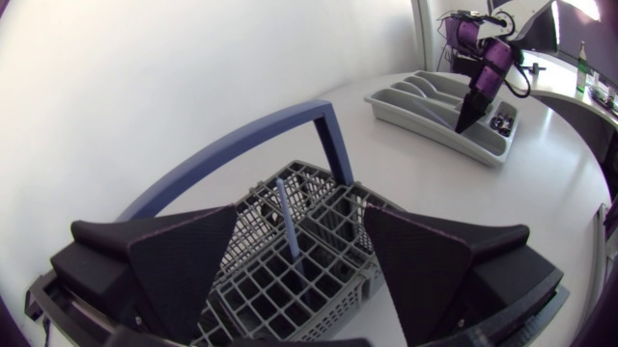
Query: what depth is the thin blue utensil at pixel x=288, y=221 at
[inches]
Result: 5.4in
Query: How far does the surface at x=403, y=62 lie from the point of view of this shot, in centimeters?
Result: 101.3cm
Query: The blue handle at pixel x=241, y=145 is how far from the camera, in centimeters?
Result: 11.9cm
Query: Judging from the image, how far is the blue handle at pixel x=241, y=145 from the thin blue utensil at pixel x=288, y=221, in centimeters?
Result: 5.6cm
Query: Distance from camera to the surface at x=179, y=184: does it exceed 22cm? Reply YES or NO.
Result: NO
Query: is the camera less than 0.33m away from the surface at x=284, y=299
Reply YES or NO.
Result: YES
